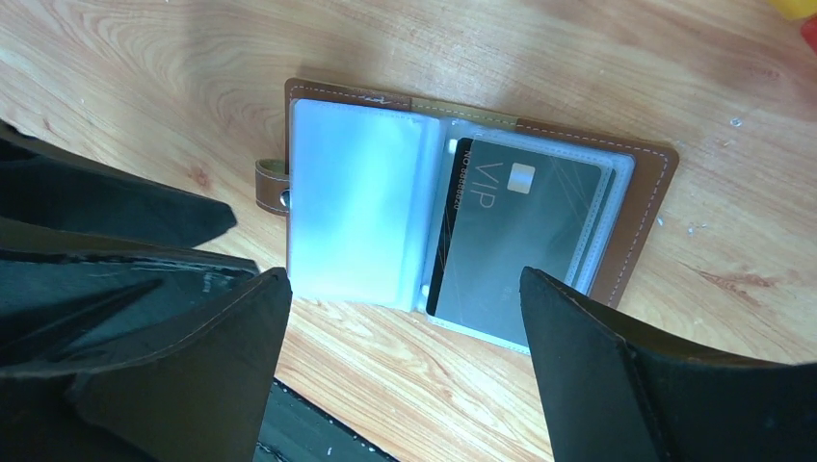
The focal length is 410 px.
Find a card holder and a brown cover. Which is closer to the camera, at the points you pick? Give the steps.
Card holder: at (434, 194), depth ≈ 17.5 cm
Brown cover: at (653, 154), depth ≈ 14.8 cm
Depths: 14.8 < 17.5
Closer to the camera: brown cover
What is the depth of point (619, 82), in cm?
14.4
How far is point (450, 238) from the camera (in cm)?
17.7
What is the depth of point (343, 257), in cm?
19.4
